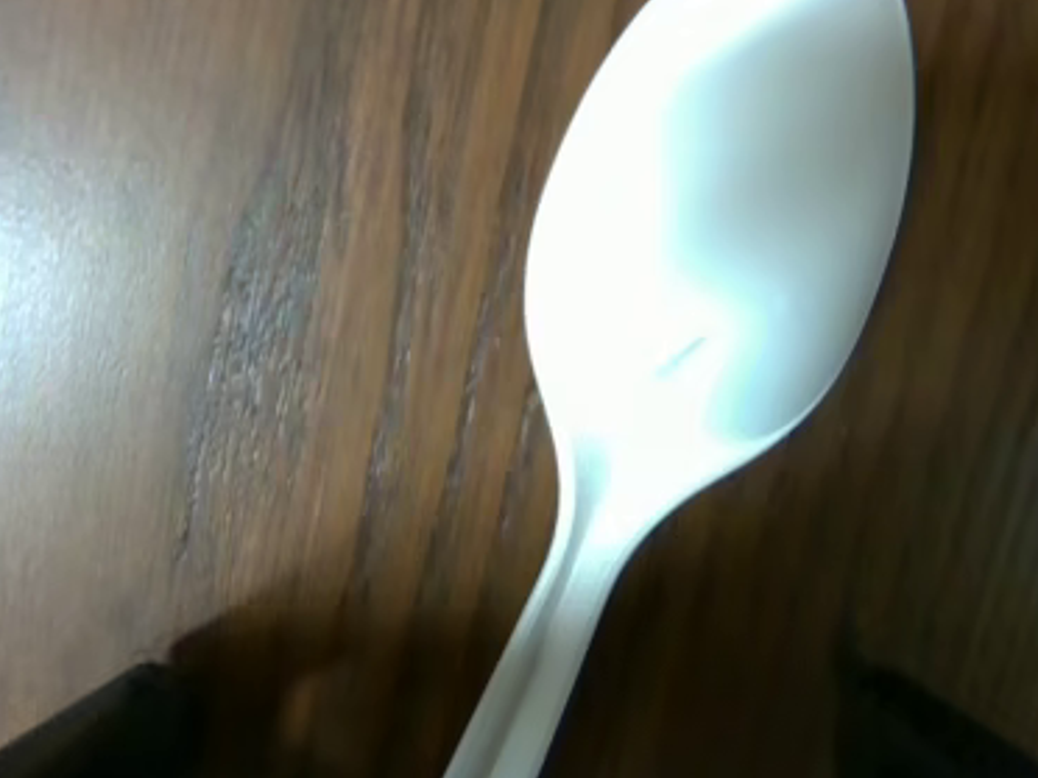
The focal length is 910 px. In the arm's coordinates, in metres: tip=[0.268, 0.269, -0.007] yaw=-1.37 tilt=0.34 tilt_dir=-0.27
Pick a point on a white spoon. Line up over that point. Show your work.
White spoon: at (718, 210)
Spot straight below the gripper: (488, 691)
Offset right in the image: about 0.023 m
Offset up in the image: about 0.052 m
Image right, in the arm's axes = (cos(yaw), sin(yaw)) = (cos(-1.37), sin(-1.37)) = (0.199, -0.980)
Image up, in the arm's axes = (-sin(yaw), cos(yaw)) = (0.980, 0.199)
Move = offset right * image right + offset up * image up = 0.023 * (0.199, -0.980) + 0.052 * (0.980, 0.199) = (0.056, -0.012) m
New position = tip + move = (0.268, 0.269) + (0.056, -0.012) = (0.324, 0.257) m
Distance to move = sqrt(0.056^2 + (-0.012)^2) = 0.057 m
Lined up before the move (within 0.02 m)? 0.057 >= 0.02, so no
